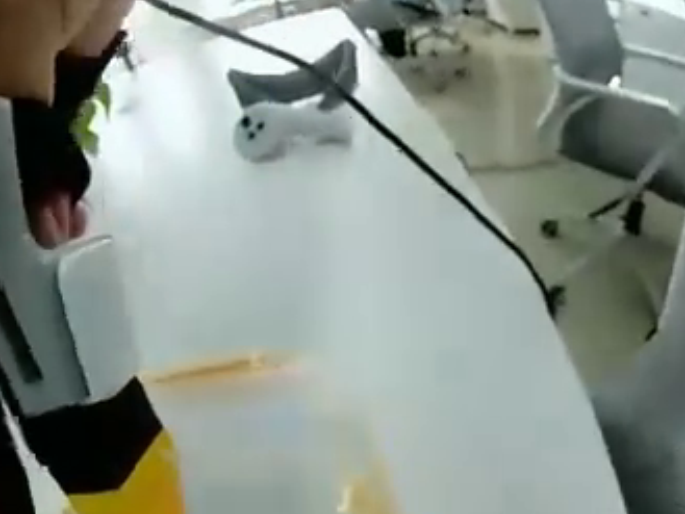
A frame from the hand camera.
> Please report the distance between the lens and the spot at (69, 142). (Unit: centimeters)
8.4 cm
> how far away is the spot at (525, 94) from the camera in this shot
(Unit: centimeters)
245.2 cm
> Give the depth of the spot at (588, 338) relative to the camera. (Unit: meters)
1.048 m
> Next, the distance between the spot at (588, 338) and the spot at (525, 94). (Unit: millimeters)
1924 mm
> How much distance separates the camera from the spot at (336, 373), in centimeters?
24.4 cm
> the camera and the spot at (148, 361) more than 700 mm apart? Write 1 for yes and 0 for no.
0
